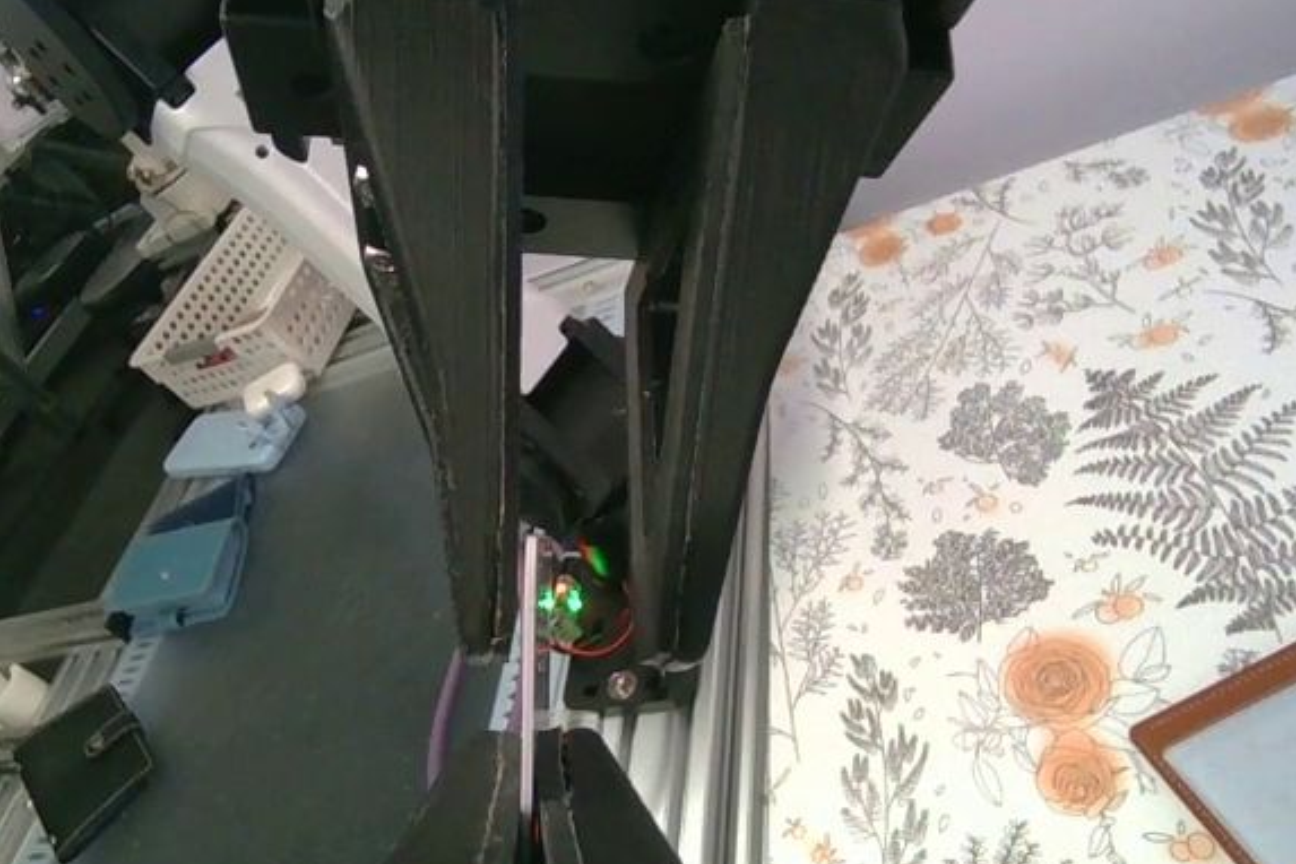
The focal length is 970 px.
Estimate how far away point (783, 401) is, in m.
0.577
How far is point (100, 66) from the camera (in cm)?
37.0
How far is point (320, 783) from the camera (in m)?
0.564
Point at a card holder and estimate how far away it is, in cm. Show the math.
Location: (84, 756)
Edge pixels: (34, 807), (144, 735)
Apparent size = √((144 − 34)² + (807 − 735)²) = 131 px
Physical size ≈ 8.6 cm
Depth = focal length × physical size ÷ apparent size = 970 × 8.6 ÷ 131 = 63.7 cm
